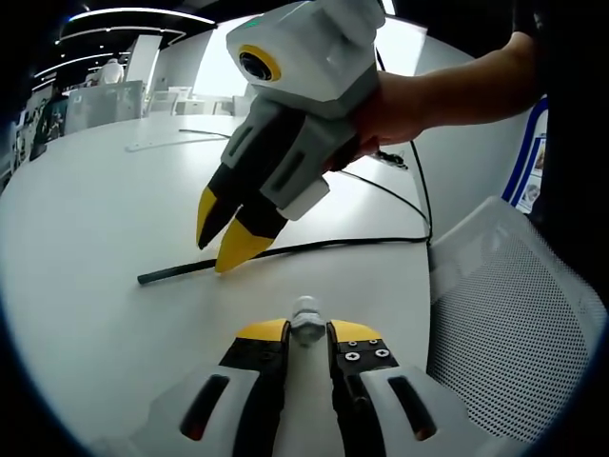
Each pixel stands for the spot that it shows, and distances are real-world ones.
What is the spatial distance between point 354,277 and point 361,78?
0.175 m

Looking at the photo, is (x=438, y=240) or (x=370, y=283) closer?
(x=370, y=283)

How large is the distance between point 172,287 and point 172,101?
3331 millimetres

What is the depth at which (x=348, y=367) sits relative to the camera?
0.064 meters

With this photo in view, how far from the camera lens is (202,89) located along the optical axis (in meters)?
3.177

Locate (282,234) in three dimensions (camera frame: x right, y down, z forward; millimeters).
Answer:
(-30, 4, 221)

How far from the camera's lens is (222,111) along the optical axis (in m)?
2.796

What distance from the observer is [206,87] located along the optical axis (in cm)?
311.4

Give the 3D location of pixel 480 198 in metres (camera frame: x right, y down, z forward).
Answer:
(1.927, -0.367, 1.641)

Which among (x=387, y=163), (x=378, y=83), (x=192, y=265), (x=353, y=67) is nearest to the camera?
(x=353, y=67)

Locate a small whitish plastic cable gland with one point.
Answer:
[306,320]

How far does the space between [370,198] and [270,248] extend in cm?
31.5

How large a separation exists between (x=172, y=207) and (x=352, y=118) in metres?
0.208

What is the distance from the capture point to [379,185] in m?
0.565

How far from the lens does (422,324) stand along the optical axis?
0.168 m

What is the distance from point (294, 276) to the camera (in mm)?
177

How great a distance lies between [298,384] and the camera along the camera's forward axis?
0.322 feet

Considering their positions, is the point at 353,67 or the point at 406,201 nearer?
the point at 353,67
